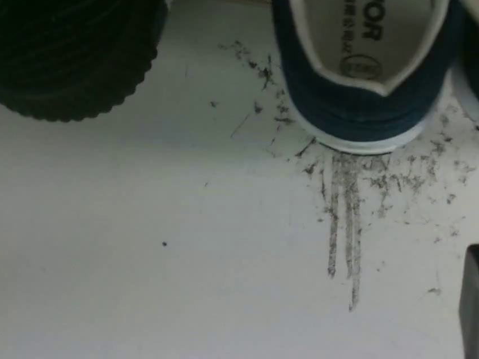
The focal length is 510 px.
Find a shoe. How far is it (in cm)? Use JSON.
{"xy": [368, 14], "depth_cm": 20.6}
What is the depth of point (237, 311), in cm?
30.0
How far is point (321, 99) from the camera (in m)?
0.171
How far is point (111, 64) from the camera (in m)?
0.219
